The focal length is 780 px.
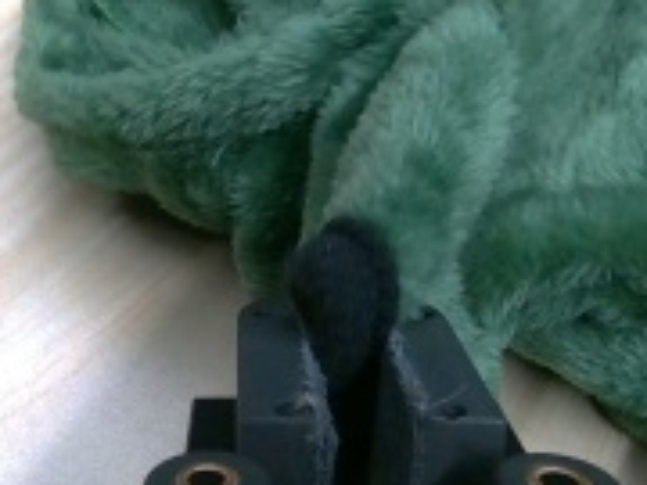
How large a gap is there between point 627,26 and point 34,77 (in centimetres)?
12.0

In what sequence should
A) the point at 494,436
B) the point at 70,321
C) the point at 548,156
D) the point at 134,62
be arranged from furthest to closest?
the point at 134,62 > the point at 70,321 > the point at 548,156 > the point at 494,436

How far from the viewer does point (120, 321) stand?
161 millimetres

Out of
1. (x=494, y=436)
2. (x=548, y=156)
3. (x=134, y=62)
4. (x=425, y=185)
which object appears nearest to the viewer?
(x=494, y=436)

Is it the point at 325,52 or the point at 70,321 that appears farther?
the point at 70,321

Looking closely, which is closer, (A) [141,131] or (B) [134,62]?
(A) [141,131]

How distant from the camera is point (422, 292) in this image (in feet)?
0.347

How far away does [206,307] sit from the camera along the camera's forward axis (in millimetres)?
167

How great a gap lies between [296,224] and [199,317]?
0.113 ft

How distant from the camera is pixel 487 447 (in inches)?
3.04

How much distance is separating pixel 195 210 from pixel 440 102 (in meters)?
0.071

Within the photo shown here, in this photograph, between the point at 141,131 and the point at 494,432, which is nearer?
the point at 494,432

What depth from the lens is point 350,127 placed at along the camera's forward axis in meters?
0.128

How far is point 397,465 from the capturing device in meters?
0.083

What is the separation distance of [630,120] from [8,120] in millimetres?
138

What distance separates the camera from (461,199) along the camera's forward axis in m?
0.107

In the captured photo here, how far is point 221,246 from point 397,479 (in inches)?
4.07

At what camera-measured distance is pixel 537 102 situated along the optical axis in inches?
4.85

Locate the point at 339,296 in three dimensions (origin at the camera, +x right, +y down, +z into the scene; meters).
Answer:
(0.002, 0.007, 0.094)

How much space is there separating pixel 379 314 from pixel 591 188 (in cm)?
5.0

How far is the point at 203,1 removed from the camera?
0.660 feet

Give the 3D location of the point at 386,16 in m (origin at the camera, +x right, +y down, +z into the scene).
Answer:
(0.010, -0.036, 0.131)

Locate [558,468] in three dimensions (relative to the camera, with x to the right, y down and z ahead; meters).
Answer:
(0.022, 0.022, 0.074)
